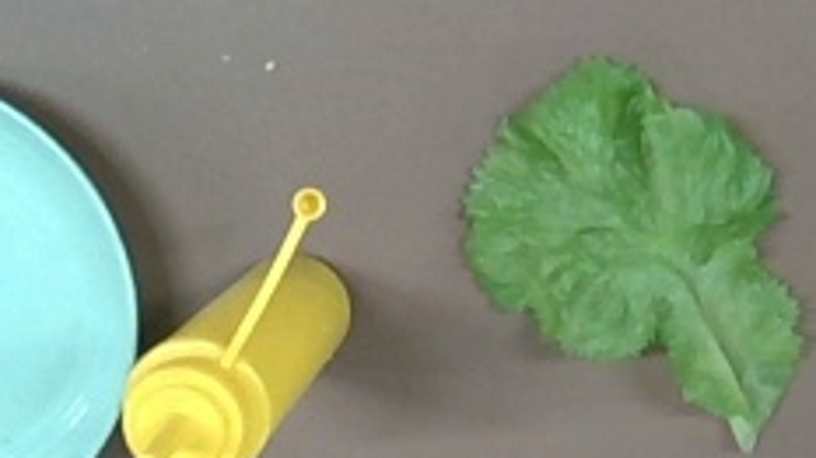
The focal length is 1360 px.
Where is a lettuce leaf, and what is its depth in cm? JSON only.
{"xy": [618, 204], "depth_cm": 54.1}
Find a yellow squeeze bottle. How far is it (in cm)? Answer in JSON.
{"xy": [218, 382], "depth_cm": 41.3}
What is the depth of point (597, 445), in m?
0.573
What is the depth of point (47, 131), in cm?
55.2
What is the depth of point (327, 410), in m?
0.572
